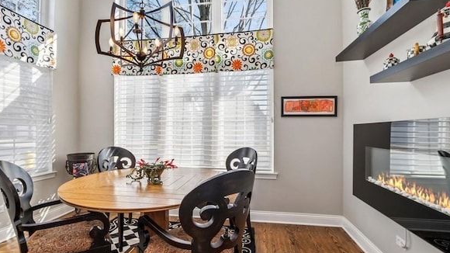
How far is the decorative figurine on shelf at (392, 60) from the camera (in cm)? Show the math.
Edge pixels: (395, 57), (383, 69)
Real size ≈ 12.8 cm
Size in the image = √((395 - 383)² + (69 - 57)²) = 17 px
Focal length ≈ 240 px
Depth = focal length × real size / size in the image = 240 × 12.8 / 17 = 180.7 cm
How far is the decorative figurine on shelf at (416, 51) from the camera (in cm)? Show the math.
Edge pixels: (406, 55), (426, 45)
Real size ≈ 13.8 cm
Size in the image = √((426 - 406)² + (55 - 45)²) = 22 px
Depth = focal length × real size / size in the image = 240 × 13.8 / 22 = 150.5 cm
